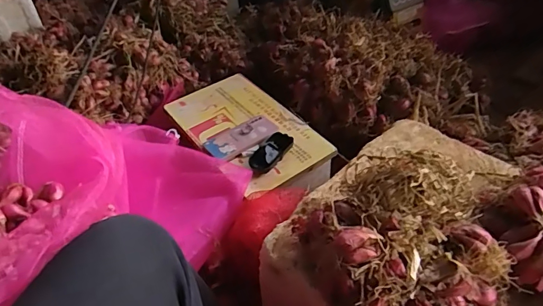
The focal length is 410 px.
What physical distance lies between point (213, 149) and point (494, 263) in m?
0.622

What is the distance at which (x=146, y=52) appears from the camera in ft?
3.661

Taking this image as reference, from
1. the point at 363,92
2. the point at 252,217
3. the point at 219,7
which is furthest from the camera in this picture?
the point at 219,7

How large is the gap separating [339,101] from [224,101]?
0.295 metres

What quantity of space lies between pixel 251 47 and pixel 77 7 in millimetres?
813

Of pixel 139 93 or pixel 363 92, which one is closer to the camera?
pixel 363 92

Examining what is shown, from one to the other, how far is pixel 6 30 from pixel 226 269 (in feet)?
4.255

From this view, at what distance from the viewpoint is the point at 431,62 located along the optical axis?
46.62 inches

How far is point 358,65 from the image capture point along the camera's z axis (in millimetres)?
1042

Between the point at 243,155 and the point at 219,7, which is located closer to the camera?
the point at 243,155

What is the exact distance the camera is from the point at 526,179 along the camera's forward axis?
1.785ft

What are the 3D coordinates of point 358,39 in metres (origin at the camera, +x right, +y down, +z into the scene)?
(0.232, -0.305, 1.112)

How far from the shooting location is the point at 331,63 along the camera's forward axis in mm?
1041

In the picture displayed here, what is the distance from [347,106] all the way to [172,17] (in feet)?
2.239

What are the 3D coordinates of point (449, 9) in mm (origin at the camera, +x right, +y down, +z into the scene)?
(752, -605, 1750)

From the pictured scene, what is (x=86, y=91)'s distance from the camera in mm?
1060

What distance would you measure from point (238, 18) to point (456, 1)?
926mm

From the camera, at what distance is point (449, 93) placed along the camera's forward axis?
3.903 ft

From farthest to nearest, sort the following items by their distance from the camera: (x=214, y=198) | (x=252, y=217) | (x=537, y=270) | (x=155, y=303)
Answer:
(x=214, y=198) > (x=252, y=217) > (x=537, y=270) > (x=155, y=303)

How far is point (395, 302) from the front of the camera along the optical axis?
45.9 centimetres

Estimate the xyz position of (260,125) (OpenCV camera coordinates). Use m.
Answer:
(-0.026, -0.065, 0.976)

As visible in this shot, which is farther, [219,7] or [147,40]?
[219,7]

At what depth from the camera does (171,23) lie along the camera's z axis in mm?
1357
